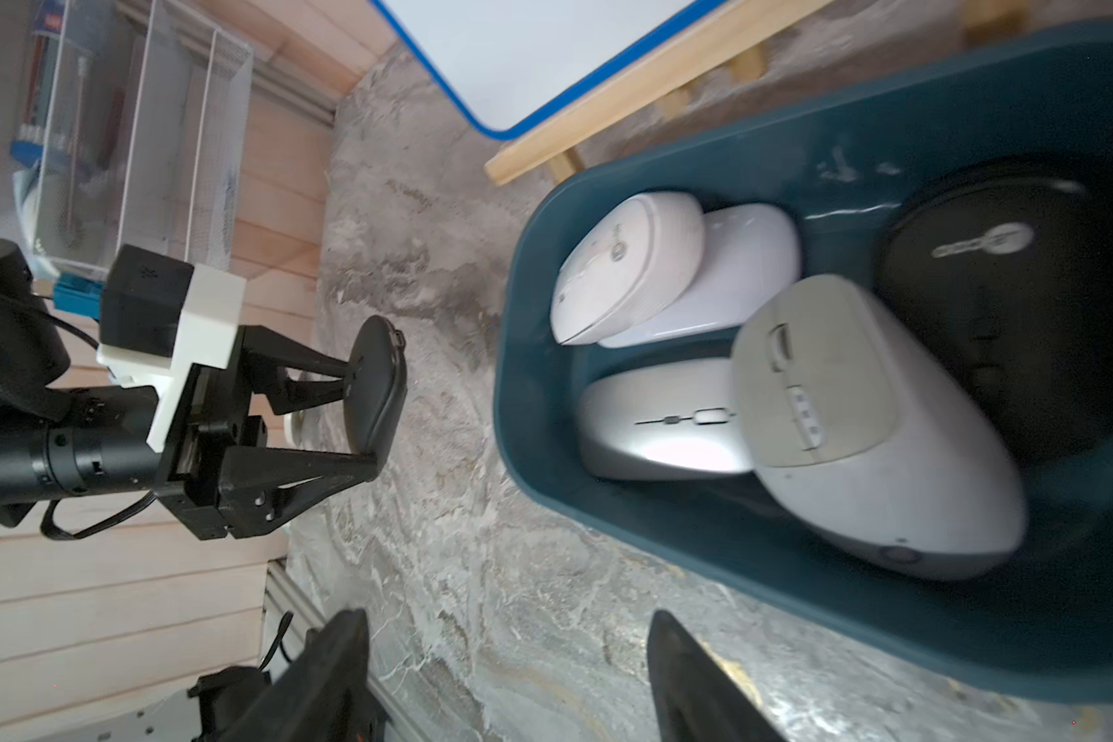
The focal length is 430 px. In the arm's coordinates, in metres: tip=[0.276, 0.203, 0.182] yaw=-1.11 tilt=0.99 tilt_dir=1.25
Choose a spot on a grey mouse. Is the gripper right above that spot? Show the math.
Grey mouse: pixel (655, 417)
Where the gripper would land: (713, 562)
Error right in the image ≈ -0.041 m
Error up in the image ≈ 0.056 m
Image right, in the arm's axes = (cos(yaw), sin(yaw)) = (cos(-1.11), sin(-1.11)) = (0.445, -0.896)
Image up, in the arm's axes = (-sin(yaw), cos(yaw)) = (0.896, 0.445)
Move = error right · image right + error up · image up = -0.041 · (0.445, -0.896) + 0.056 · (0.896, 0.445) = (0.032, 0.062) m
Goal = tip + move = (0.276, 0.203) + (0.032, 0.062) = (0.308, 0.265) m
Distance to move = √(0.032² + 0.062²) = 0.070 m
Lined up (within 0.02 m)? 0.070 ≥ 0.02, so no
